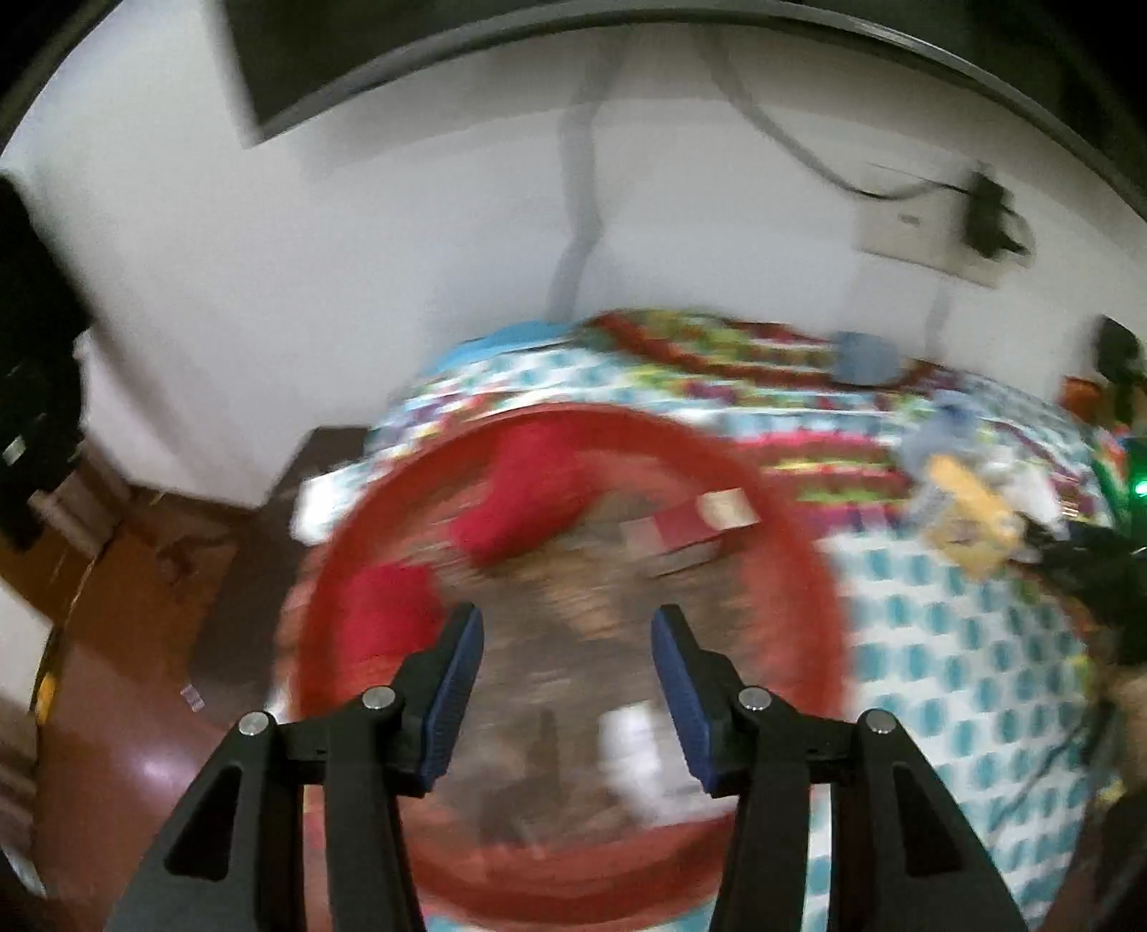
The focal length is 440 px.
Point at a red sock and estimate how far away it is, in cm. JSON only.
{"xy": [543, 487], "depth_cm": 26.3}
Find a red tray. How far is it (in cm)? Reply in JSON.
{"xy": [654, 855], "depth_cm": 16.1}
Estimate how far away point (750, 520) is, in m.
0.242
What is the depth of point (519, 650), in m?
0.244
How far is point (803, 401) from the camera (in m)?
0.333
